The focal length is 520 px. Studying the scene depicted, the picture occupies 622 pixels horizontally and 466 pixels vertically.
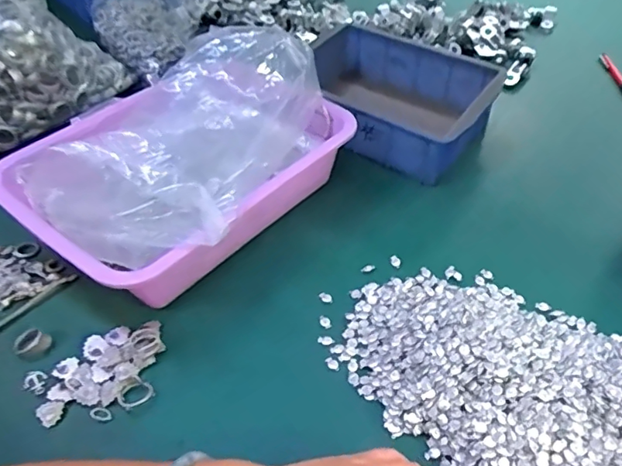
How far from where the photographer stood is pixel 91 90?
66.1 centimetres

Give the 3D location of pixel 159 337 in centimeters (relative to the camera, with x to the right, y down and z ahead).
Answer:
(-12.7, 9.0, 45.5)

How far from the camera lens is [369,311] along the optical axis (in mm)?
472

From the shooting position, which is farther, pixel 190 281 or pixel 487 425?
pixel 190 281

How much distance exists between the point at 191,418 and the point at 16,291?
0.694ft

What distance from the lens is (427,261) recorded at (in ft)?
1.69

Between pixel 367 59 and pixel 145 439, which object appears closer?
pixel 145 439

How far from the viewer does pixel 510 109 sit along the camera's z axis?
0.69 m

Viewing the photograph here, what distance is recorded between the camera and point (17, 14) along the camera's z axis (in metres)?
0.57

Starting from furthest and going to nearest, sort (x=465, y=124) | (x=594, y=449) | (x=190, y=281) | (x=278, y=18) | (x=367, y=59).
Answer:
(x=278, y=18)
(x=367, y=59)
(x=465, y=124)
(x=190, y=281)
(x=594, y=449)

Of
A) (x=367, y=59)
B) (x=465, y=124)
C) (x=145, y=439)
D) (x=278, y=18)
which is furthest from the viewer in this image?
(x=278, y=18)

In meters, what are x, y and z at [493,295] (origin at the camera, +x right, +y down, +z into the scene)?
(0.172, 0.059, 0.473)

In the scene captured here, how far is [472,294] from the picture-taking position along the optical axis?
47.2 centimetres

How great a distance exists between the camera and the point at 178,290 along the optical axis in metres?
0.47

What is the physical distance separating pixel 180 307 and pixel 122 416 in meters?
0.11

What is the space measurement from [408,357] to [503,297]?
0.403 ft

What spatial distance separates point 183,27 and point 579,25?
0.65m

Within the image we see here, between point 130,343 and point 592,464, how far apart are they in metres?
0.37

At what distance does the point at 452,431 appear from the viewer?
37.8 centimetres

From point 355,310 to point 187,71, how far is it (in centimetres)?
30.0

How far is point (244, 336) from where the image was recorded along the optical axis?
1.524 feet

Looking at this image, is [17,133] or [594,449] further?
[17,133]

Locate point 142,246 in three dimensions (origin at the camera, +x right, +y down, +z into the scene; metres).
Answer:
(-0.130, 0.012, 0.428)
